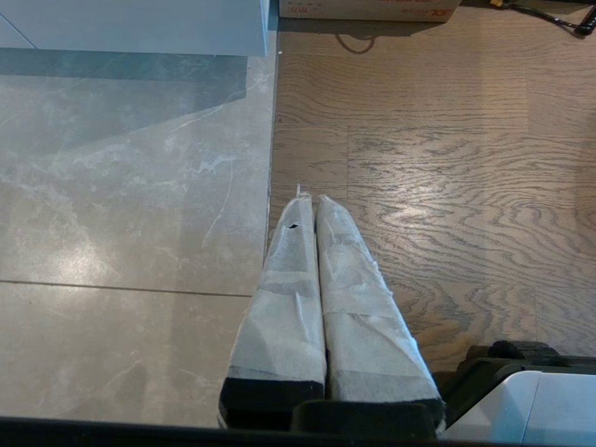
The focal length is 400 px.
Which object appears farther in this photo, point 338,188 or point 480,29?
point 480,29

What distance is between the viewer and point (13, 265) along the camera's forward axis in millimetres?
644

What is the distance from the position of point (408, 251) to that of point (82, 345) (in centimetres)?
55.1

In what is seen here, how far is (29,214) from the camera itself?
2.159ft

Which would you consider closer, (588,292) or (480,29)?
(588,292)

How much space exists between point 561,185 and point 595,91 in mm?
184

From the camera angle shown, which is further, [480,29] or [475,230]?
[480,29]

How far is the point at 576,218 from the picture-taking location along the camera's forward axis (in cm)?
68.8

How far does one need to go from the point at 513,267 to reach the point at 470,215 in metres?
0.107

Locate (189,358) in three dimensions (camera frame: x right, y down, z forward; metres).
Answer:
(-0.172, 0.213, 0.620)

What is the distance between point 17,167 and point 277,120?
0.462 meters

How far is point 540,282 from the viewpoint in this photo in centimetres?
66.9

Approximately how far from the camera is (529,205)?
2.264 feet

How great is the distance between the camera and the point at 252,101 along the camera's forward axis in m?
0.709

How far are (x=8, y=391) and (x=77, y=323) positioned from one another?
0.156m

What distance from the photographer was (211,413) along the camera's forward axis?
0.607 meters

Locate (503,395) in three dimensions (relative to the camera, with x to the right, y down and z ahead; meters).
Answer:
(0.201, 0.168, 0.400)

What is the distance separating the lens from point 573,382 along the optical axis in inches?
15.72

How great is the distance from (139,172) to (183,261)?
174 millimetres

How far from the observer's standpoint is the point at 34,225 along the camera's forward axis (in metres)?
0.655

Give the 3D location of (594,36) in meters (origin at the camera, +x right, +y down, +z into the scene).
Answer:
(0.525, -0.333, 0.745)
